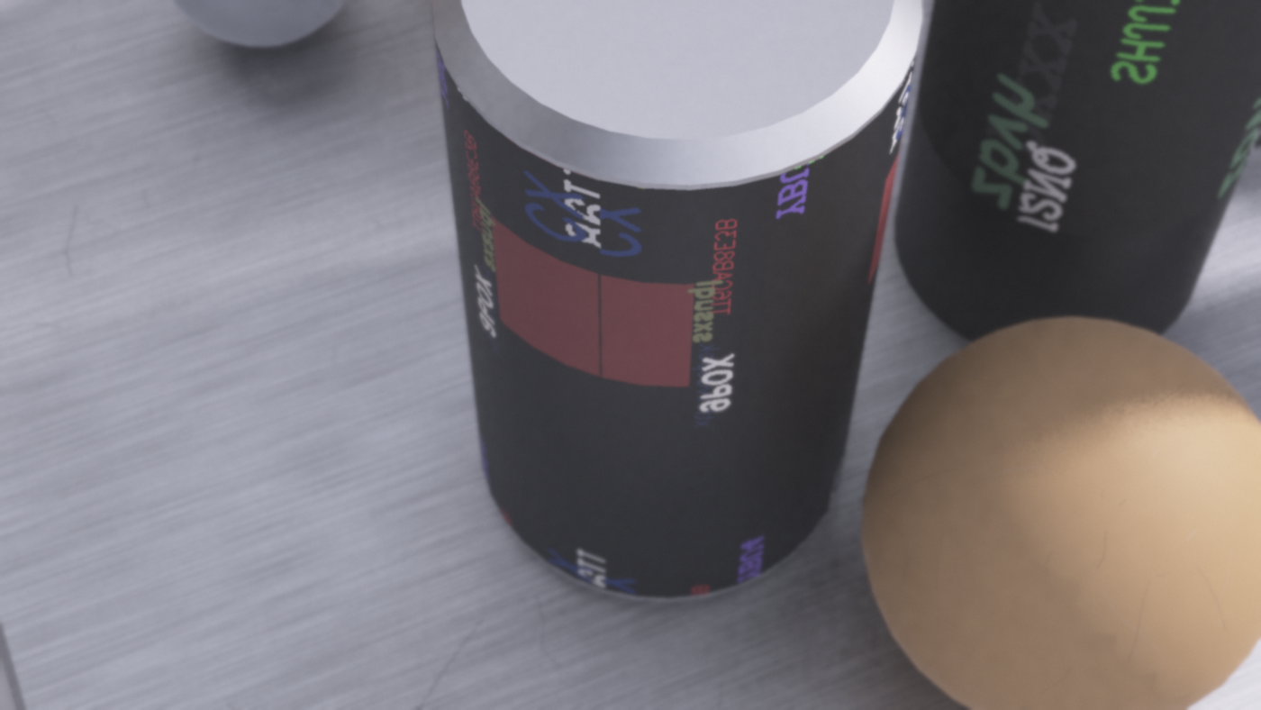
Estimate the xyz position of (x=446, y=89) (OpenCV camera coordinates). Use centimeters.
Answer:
(-2.5, -3.5, 26.9)

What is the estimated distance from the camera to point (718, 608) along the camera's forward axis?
13.79 inches

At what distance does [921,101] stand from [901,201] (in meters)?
0.031

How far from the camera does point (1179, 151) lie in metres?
0.328

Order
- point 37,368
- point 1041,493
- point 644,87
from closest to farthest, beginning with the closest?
point 644,87, point 1041,493, point 37,368

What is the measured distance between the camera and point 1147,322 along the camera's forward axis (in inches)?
14.69

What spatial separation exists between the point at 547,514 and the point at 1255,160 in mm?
171

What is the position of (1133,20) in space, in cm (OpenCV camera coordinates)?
(7.6, -5.0, 30.2)

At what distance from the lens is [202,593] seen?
0.351 m

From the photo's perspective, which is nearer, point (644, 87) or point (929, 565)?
point (644, 87)

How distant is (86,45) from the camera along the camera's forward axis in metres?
0.423

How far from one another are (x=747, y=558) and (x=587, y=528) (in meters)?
0.029

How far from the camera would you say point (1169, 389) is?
0.979 feet

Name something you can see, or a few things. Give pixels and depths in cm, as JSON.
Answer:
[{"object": "ball", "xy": [1069, 522], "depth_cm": 28.9}]

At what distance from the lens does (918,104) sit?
36.3 centimetres

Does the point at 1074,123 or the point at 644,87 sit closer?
the point at 644,87

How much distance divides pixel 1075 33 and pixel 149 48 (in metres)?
0.205

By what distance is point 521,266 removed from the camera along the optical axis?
0.279m
